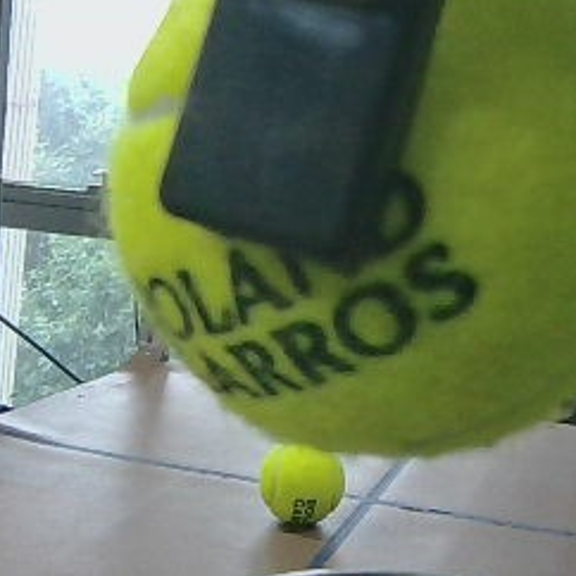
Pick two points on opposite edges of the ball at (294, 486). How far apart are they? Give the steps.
Real size ≈ 6.5 cm
Opposite edges: (260, 486), (343, 486)
Size in pixels = 343 - 260 = 83 px
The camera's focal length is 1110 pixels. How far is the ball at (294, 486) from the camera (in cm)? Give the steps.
Distance = focal length × real size / size in pixels = 1110 × 6.5 / 83 = 86.9 cm
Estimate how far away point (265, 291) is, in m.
0.175
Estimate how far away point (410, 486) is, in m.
1.003
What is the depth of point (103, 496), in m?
0.895
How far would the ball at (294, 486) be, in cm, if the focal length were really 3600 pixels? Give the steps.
Distance = focal length × real size / size in pixels = 3600 × 6.5 / 83 = 281.9 cm
